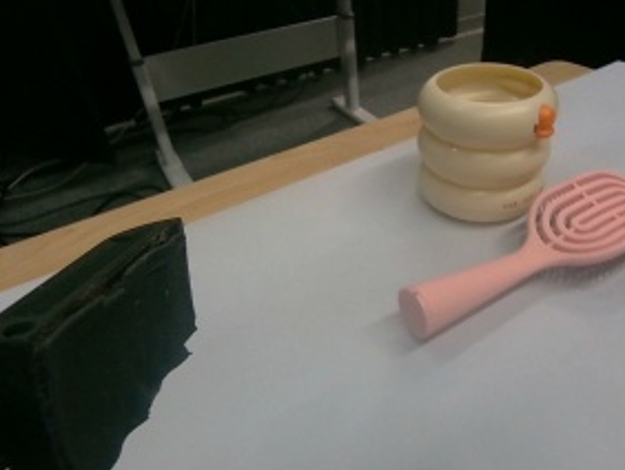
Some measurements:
In top-left-origin pixel coordinates, is the y of the pink hairbrush minus the y of the cream ribbed cup negative or positive?
Answer: positive
Which side of centre, right or left, is the only one the pink hairbrush is absent from?
Answer: left
